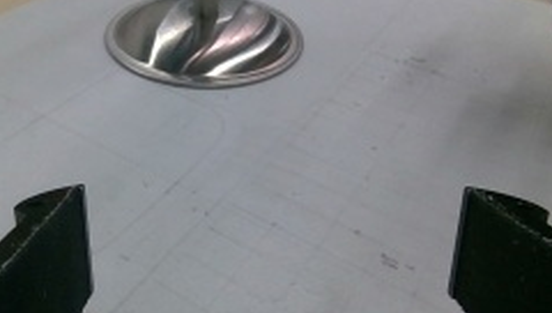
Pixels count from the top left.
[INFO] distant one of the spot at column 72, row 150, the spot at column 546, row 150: the spot at column 546, row 150
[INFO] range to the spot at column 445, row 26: 17.4 inches
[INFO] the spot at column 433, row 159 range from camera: 11.8 inches
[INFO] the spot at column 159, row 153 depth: 10.9 inches
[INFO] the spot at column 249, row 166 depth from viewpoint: 10.9 inches
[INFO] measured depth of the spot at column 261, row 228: 9.5 inches
